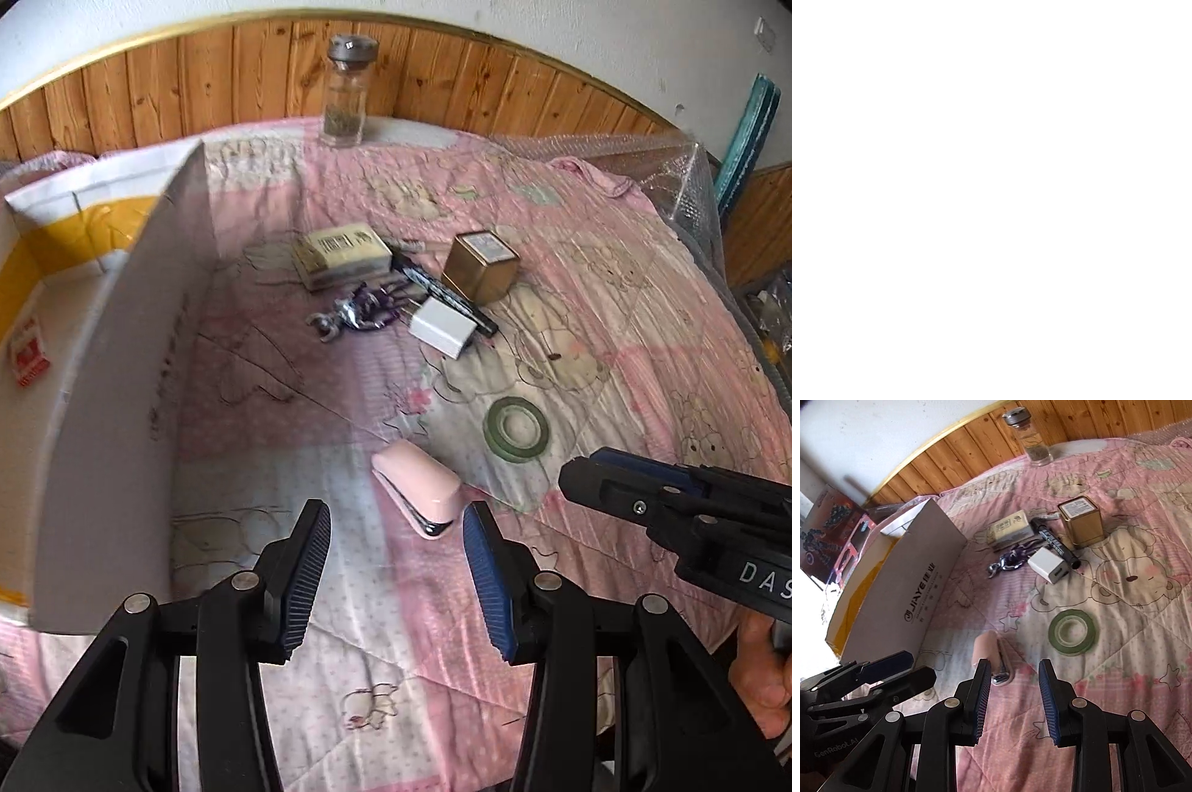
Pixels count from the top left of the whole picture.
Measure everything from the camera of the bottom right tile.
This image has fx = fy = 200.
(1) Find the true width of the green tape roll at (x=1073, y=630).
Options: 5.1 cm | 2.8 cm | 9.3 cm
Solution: 5.1 cm
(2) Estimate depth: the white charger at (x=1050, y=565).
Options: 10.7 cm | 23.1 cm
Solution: 23.1 cm
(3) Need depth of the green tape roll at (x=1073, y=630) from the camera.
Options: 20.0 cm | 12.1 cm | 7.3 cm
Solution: 20.0 cm
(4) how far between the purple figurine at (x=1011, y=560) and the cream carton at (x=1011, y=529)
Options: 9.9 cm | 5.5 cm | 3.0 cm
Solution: 5.5 cm
